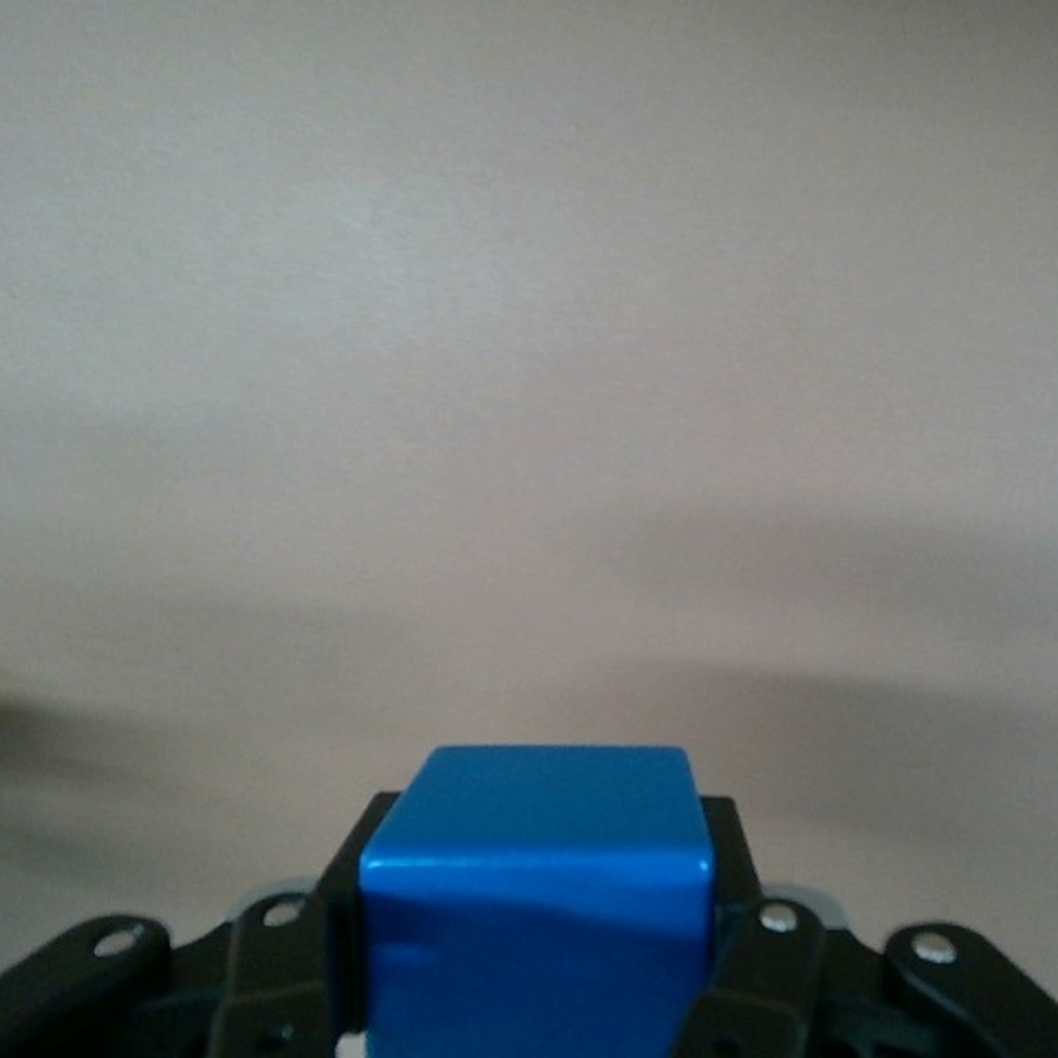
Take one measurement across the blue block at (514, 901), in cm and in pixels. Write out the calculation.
Physical span ≈ 5.1 cm
Endpoints: (362, 901), (713, 901)
Apparent span = 713 − 362 = 351 px
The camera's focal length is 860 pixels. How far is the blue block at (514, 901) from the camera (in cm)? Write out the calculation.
Distance = focal length × physical span ÷ apparent span = 860 × 5.1 ÷ 351 = 12.5 cm
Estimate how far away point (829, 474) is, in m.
0.309
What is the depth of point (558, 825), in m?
0.128
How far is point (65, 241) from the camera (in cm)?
31.6
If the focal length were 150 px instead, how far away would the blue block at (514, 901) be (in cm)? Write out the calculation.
Distance = focal length × physical span ÷ apparent span = 150 × 5.1 ÷ 351 = 2.2 cm
